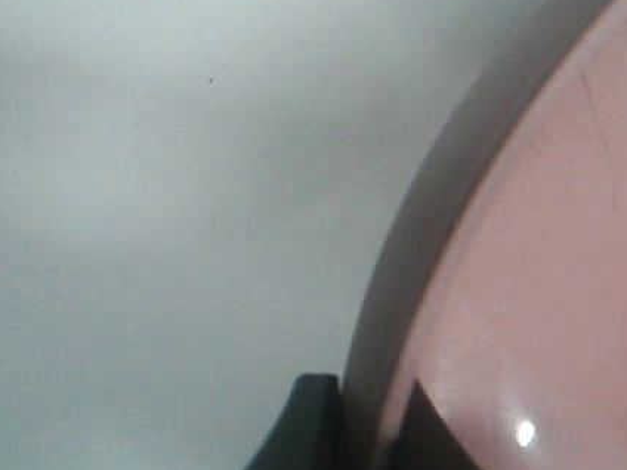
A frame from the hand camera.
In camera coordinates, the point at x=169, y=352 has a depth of twenty-three centimetres.
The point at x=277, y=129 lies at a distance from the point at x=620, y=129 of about twelve centimetres.
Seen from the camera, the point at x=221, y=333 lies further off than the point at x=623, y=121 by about thirteen centimetres.
